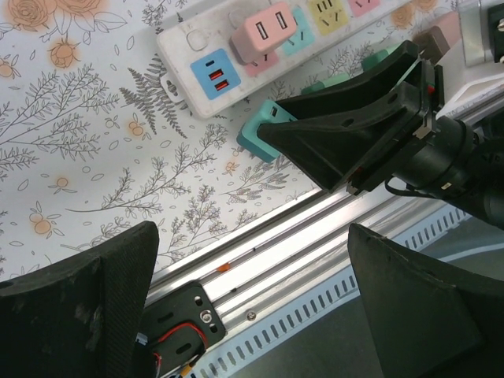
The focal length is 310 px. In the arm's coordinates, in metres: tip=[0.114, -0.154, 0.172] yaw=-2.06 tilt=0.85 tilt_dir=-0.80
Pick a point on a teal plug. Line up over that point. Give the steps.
Teal plug: at (252, 135)
Spot straight below the gripper: (200, 197)
Offset right in the image ≈ 0.042 m
Offset up in the image ≈ 0.057 m
Image right, in the arm's axes = (cos(yaw), sin(yaw)) = (cos(-2.06), sin(-2.06)) = (-0.470, -0.883)
Image up, in the arm's axes = (-sin(yaw), cos(yaw)) = (0.883, -0.470)
Move = offset right · image right + offset up · image up = 0.042 · (-0.470, -0.883) + 0.057 · (0.883, -0.470) = (0.031, -0.064) m
New position = tip + move = (0.114, -0.154) + (0.031, -0.064) = (0.145, -0.218) m
Length of the move = √(0.031² + (-0.064)²) = 0.071 m
Lined up before moving (within 0.02 m)? 0.071 ≥ 0.02, so no
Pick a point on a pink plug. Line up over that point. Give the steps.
Pink plug: at (264, 39)
Spot straight below the gripper: (200, 197)
Offset right in the image ≈ 0.037 m
Offset up in the image ≈ 0.124 m
Image right, in the arm's axes = (cos(yaw), sin(yaw)) = (cos(-2.06), sin(-2.06)) = (-0.470, -0.883)
Image up, in the arm's axes = (-sin(yaw), cos(yaw)) = (0.883, -0.470)
Move = offset right · image right + offset up · image up = 0.037 · (-0.470, -0.883) + 0.124 · (0.883, -0.470) = (0.092, -0.091) m
New position = tip + move = (0.114, -0.154) + (0.092, -0.091) = (0.206, -0.245) m
Length of the move = √(0.092² + (-0.091)²) = 0.129 m
Lined up before moving (within 0.02 m)? 0.129 ≥ 0.02, so no
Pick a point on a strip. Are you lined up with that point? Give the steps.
Strip: at (197, 48)
Spot straight below the gripper: (200, 197)
Offset right in the image ≈ -0.006 m
Offset up in the image ≈ 0.129 m
Image right, in the arm's axes = (cos(yaw), sin(yaw)) = (cos(-2.06), sin(-2.06)) = (-0.470, -0.883)
Image up, in the arm's axes = (-sin(yaw), cos(yaw)) = (0.883, -0.470)
Move = offset right · image right + offset up · image up = -0.006 · (-0.470, -0.883) + 0.129 · (0.883, -0.470) = (0.117, -0.055) m
New position = tip + move = (0.114, -0.154) + (0.117, -0.055) = (0.231, -0.209) m
Length of the move = √(0.117² + (-0.055)²) = 0.129 m
Lined up (within 0.02 m)? 0.129 ≥ 0.02, so no
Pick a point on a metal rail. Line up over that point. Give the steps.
Metal rail: at (260, 260)
Spot straight below the gripper: (200, 197)
Offset right in the image ≈ 0.064 m
Offset up in the image ≈ -0.072 m
Image right, in the arm's axes = (cos(yaw), sin(yaw)) = (cos(-2.06), sin(-2.06)) = (-0.470, -0.883)
Image up, in the arm's axes = (-sin(yaw), cos(yaw)) = (0.883, -0.470)
Move = offset right · image right + offset up · image up = 0.064 · (-0.470, -0.883) + (-0.072) · (0.883, -0.470) = (-0.094, -0.023) m
New position = tip + move = (0.114, -0.154) + (-0.094, -0.023) = (0.020, -0.177) m
Length of the move = √((-0.094)² + (-0.023)²) = 0.097 m
Lined up before moving (within 0.02 m)? 0.097 ≥ 0.02, so no
